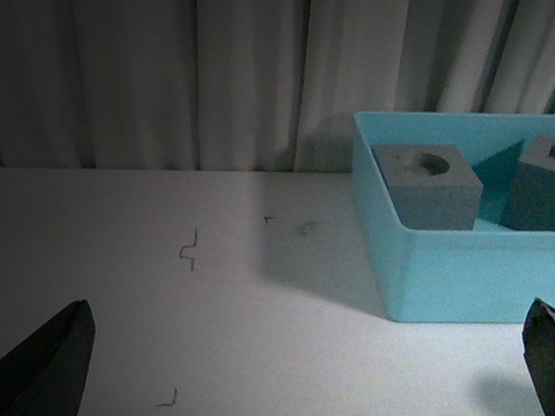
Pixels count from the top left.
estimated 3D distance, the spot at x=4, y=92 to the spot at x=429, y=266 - 0.50 m
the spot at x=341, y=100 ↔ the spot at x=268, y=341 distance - 0.30 m
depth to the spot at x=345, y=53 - 0.57 m
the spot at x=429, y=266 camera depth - 0.42 m
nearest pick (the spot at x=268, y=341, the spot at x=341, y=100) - The spot at x=268, y=341
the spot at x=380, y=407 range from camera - 0.40 m
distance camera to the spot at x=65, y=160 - 0.66 m
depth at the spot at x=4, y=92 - 0.59 m
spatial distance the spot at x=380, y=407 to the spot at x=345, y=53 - 0.36 m
